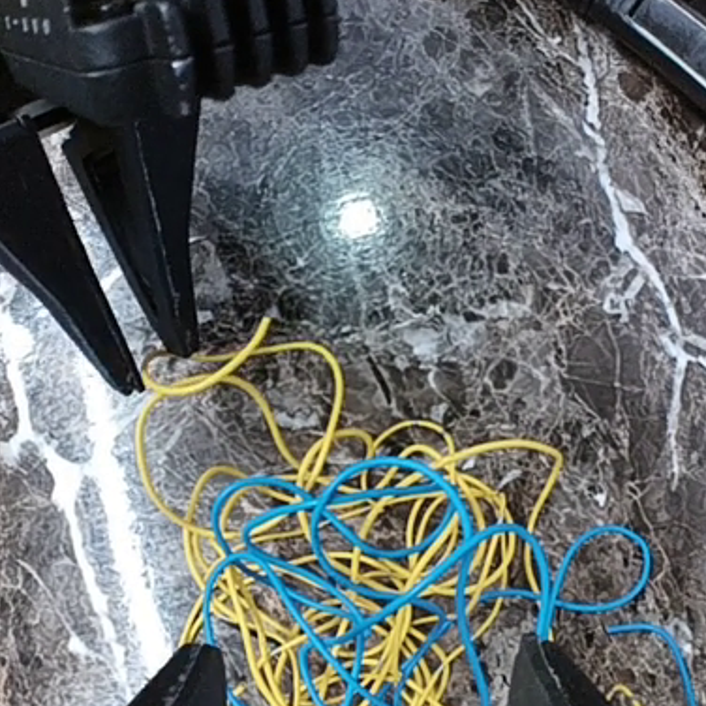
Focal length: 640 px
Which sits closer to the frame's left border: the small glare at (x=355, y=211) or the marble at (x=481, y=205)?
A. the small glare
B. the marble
A.

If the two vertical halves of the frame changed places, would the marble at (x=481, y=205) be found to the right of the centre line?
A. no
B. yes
A.

